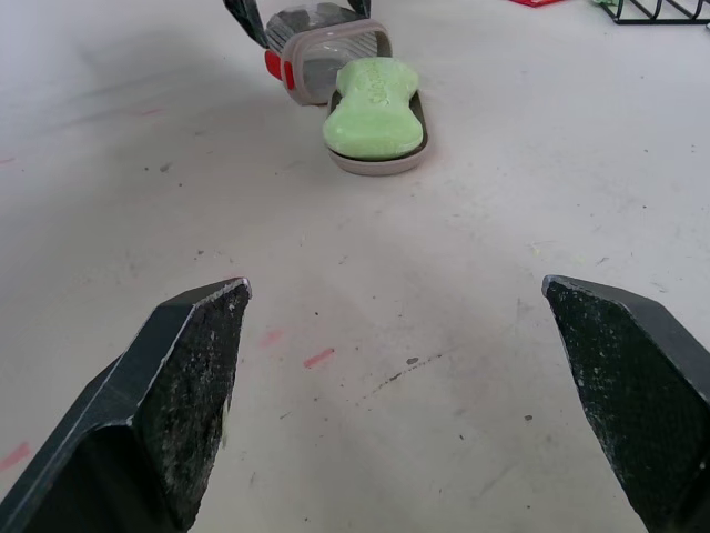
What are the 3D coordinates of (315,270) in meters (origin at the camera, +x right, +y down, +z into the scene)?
(-0.016, 0.001, 0.171)

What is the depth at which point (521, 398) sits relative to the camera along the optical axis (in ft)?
0.42

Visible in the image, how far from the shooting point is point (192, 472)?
0.228 feet

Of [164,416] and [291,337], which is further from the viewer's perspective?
[291,337]

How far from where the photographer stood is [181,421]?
2.62 inches

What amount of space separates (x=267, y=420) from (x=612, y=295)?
96mm

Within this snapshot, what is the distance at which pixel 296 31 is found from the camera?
25.7 centimetres

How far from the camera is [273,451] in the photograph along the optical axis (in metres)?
0.12

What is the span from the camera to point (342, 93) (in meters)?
0.23

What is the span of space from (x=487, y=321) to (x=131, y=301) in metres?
0.13

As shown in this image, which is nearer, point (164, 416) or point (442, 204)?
point (164, 416)

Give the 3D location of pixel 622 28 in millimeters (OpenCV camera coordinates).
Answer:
(217, -194, 348)

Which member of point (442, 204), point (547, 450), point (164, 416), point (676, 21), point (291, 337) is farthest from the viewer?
point (676, 21)

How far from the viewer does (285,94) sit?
0.29m

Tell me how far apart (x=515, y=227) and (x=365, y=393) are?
0.10 m

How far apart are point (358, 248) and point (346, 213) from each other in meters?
0.03

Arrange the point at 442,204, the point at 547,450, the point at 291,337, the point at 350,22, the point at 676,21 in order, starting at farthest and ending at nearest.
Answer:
1. the point at 676,21
2. the point at 350,22
3. the point at 442,204
4. the point at 291,337
5. the point at 547,450

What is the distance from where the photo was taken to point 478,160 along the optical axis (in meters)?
0.22

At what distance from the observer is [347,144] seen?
0.684 ft

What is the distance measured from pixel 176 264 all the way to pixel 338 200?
7.7cm

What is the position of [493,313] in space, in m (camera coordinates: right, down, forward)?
(0.047, 0.016, 0.150)

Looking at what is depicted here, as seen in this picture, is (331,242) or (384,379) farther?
(331,242)

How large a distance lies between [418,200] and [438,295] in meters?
0.06
